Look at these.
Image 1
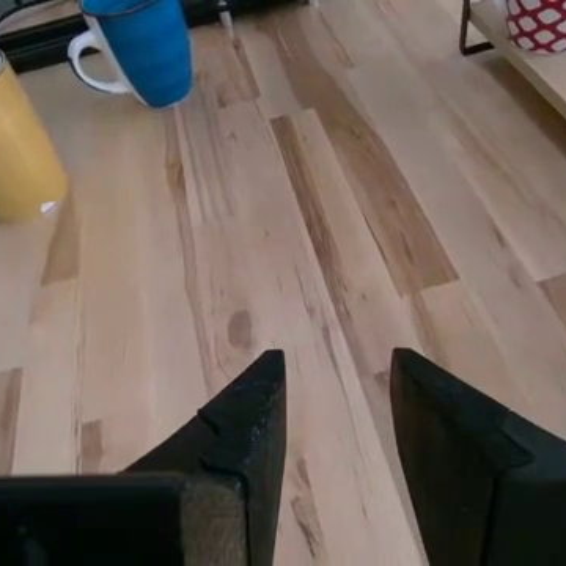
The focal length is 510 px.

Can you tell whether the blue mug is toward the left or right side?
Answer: Left.
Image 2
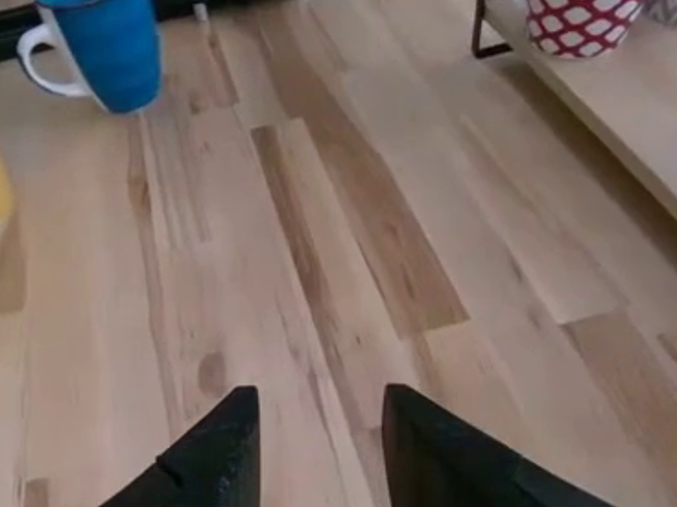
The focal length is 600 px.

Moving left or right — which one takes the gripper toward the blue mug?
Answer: Left.
